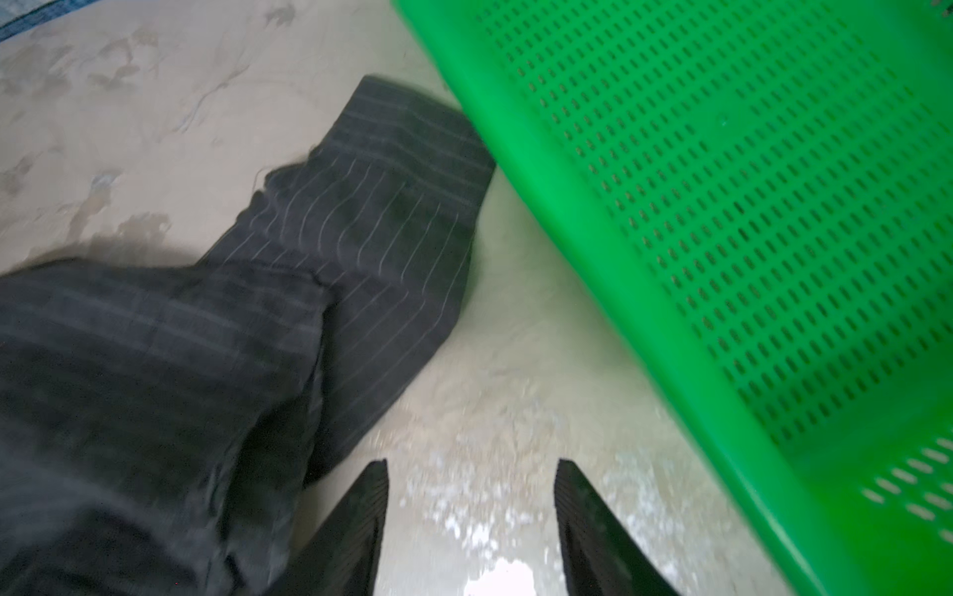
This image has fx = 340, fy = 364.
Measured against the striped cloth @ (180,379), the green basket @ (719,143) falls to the right in the image.
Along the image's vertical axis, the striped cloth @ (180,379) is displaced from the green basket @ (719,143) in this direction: down.
